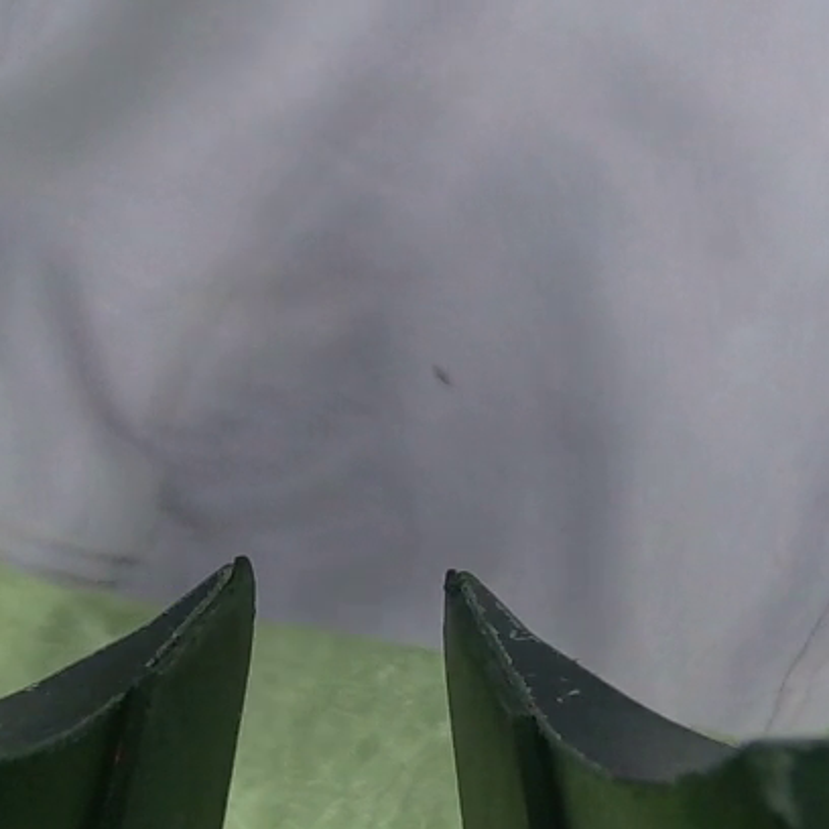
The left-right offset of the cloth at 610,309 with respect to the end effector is 5.4 centimetres right.
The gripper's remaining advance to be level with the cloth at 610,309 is 5.4 centimetres.
